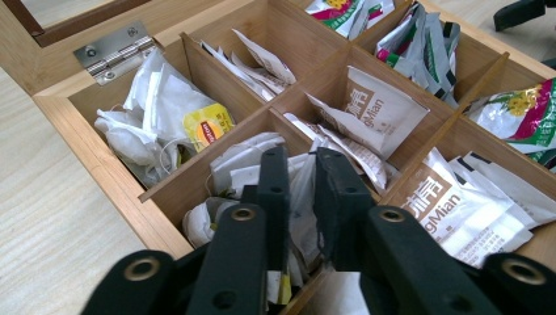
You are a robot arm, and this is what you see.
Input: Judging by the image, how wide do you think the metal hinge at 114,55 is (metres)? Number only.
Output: 0.020
